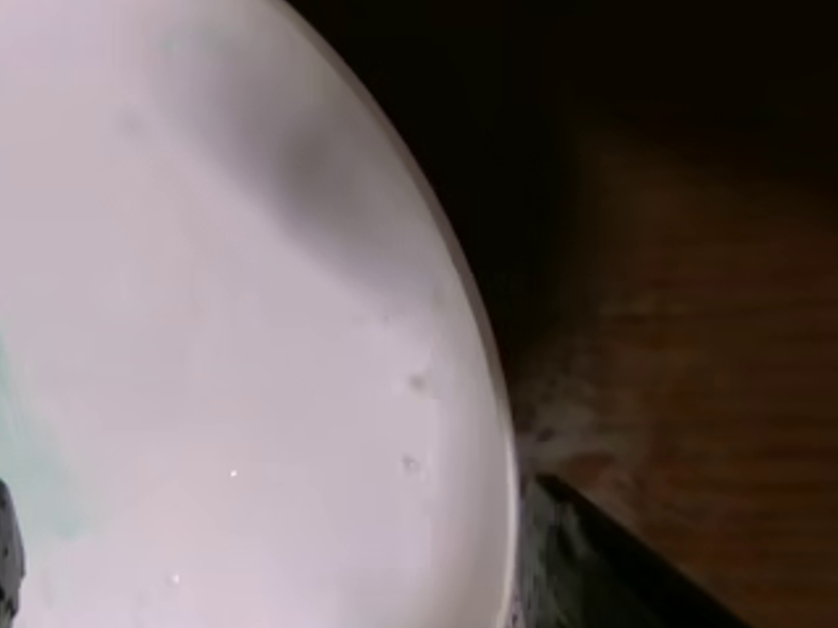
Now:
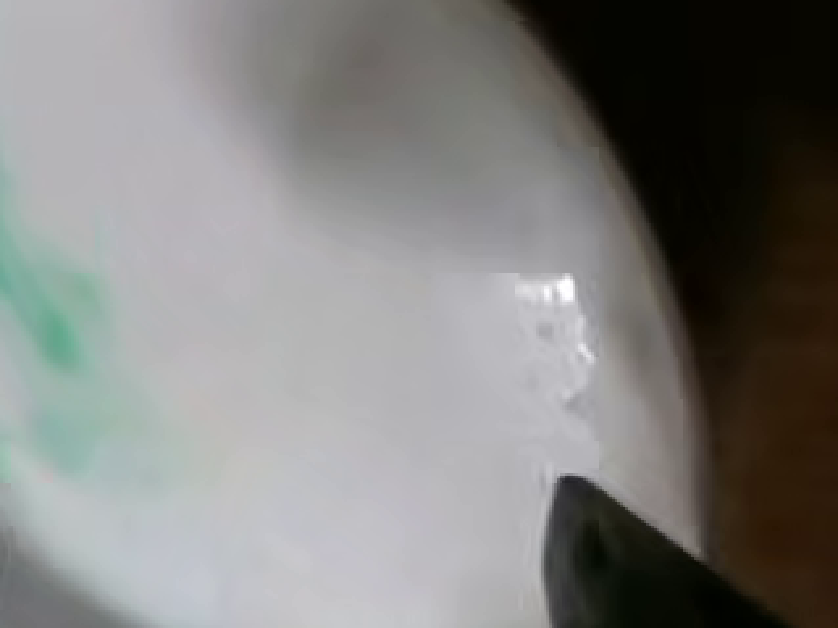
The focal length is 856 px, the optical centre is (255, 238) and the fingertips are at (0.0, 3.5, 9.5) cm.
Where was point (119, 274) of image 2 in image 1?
[22, 318]
